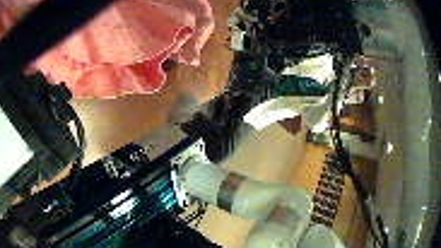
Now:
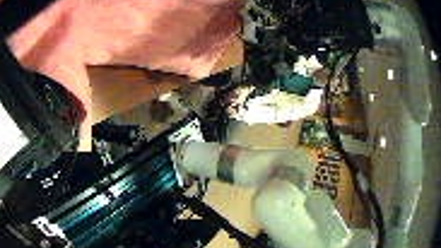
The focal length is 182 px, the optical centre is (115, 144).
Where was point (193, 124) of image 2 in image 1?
[197, 144]
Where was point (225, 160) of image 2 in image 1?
[225, 189]
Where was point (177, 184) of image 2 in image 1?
[177, 204]
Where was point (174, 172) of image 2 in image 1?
[175, 192]
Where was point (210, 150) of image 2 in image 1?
[212, 176]
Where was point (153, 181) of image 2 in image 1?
[153, 201]
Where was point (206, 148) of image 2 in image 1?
[207, 172]
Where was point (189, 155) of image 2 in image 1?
[190, 178]
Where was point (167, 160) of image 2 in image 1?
[168, 182]
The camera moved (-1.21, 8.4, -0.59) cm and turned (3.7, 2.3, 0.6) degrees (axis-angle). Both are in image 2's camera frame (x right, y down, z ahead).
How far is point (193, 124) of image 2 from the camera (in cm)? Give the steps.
Match in image 1: (197, 144)
Lens distortion: small
Corrected for the turn = (197, 144) rotated by (-3.7, -2.3, -0.6) degrees = (189, 155)
Shift in y = 155 - 124 = 31 px
Pixels from centre = 155 - 144 = 11 px
Depth = (focal length × move down - pixels from centre × move ahead) / shift = (182 × 8.4 - 11 × (-0.59)) / 31 = (1528.8 - (-6.49)) / 31 = 1535.29 / 31 = 49.5 cm
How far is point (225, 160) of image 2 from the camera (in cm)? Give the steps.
Match in image 1: (225, 189)
Lens distortion: too large to triangulate
Estimated depth ≈ 36.7 cm
